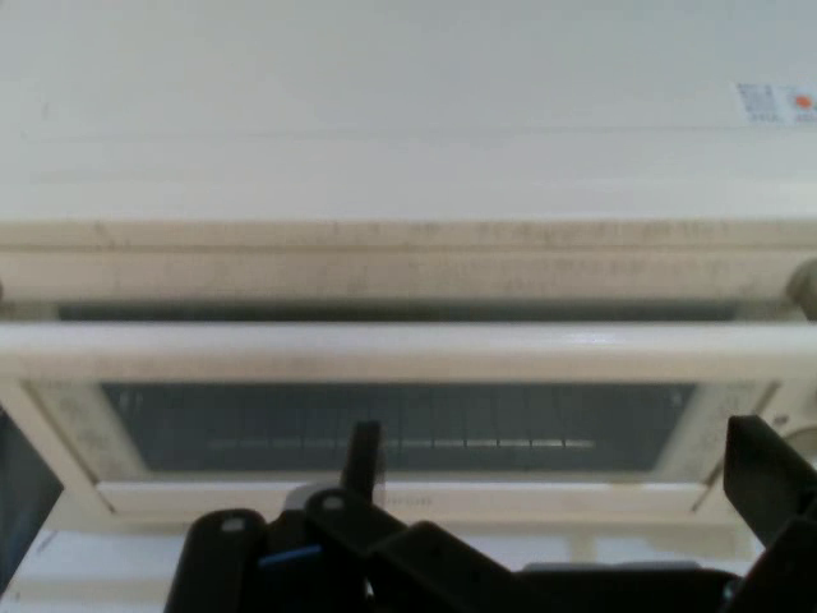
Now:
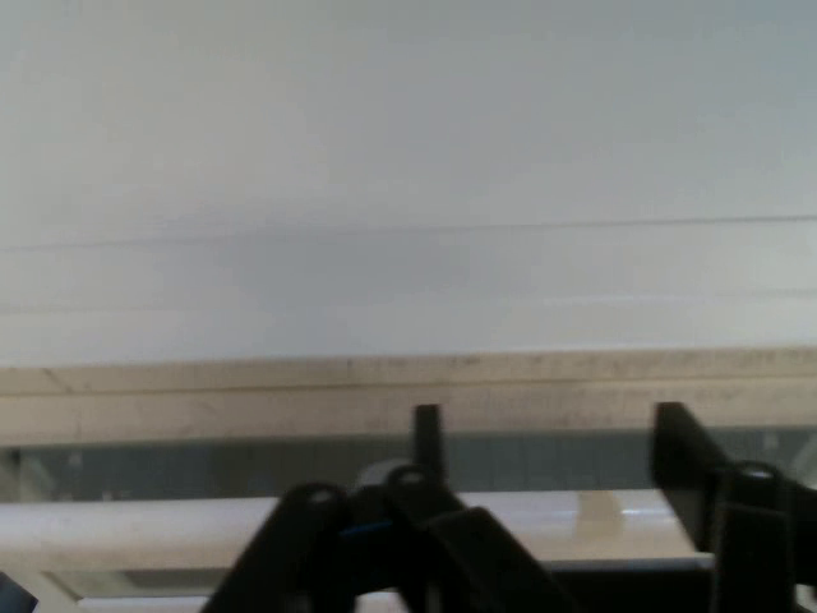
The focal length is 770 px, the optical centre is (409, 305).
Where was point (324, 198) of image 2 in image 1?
[320, 111]
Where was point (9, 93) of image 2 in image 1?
[61, 30]
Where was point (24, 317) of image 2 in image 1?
[79, 187]
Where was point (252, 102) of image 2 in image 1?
[262, 40]
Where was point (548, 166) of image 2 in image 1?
[503, 92]
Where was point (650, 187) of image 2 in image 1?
[584, 108]
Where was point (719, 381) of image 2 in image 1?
[628, 252]
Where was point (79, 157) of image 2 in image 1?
[120, 77]
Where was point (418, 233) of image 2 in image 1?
[394, 137]
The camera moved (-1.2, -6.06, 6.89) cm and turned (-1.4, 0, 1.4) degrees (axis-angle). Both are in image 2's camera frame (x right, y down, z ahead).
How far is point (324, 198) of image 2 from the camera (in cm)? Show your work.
Same point in image 1: (320, 111)
Lens distortion: small
Corrected for the turn = (320, 111) rotated by (1.4, 0, -1.4) degrees = (314, 93)
Parallax in y = 93 − 198 = -105 px
Pixels from centre = 93 − 305 = -212 px
Depth = (focal length × move down − pixels from centre × move ahead) / parallax = (770 × (-6.06) − (-212) × 6.89) / (-105) = (-4666.2 − (-1460.68)) / (-105) = -3205.52 / (-105) = 30.5 cm
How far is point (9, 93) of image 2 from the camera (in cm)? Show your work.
Same point in image 1: (61, 30)
Lens distortion: small
Corrected for the turn = (61, 30) rotated by (1.4, 0, -1.4) degrees = (51, 17)
Parallax in y = 17 − 93 = -76 px
Pixels from centre = 17 − 305 = -288 px
Depth = (focal length × move down − pixels from centre × move ahead) / parallax = (770 × (-6.06) − (-288) × 6.89) / (-76) = (-4666.2 − (-1984.32)) / (-76) = -2681.88 / (-76) = 35.3 cm
